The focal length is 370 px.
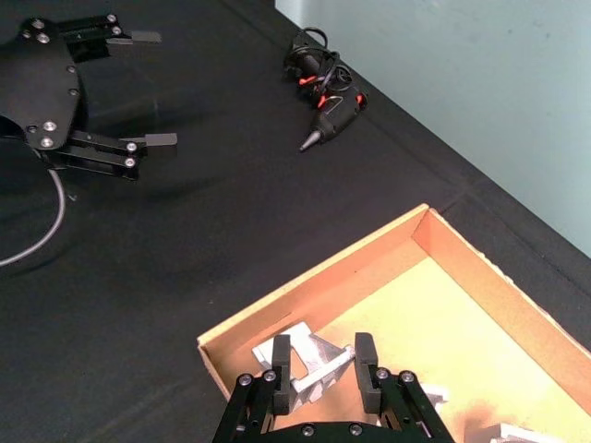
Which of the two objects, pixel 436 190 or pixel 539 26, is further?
pixel 539 26

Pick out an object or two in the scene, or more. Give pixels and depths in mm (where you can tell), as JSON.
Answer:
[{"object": "box floor", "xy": [479, 351], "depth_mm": 264}, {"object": "silvery angle iron", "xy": [310, 356]}]

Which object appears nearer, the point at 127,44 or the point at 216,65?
the point at 127,44

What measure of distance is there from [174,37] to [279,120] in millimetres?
204

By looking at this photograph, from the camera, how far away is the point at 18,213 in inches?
11.17

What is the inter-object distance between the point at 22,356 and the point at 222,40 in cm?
41.9

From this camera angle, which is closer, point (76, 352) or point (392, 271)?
point (76, 352)

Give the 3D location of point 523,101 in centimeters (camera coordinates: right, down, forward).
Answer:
(36.6, -19.4, 57.7)

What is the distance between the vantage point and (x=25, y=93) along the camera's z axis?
0.196 meters

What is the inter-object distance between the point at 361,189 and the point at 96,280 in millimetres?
236

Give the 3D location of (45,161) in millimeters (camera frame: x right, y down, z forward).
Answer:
(-143, -35, 206)

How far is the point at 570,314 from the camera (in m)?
0.295

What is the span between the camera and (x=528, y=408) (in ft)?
0.801

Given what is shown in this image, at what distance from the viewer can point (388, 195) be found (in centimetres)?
34.8

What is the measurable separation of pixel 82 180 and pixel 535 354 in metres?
0.385

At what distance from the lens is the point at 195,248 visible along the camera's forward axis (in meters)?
0.287

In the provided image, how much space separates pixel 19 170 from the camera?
30.8 cm

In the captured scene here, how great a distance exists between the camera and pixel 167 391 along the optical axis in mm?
224
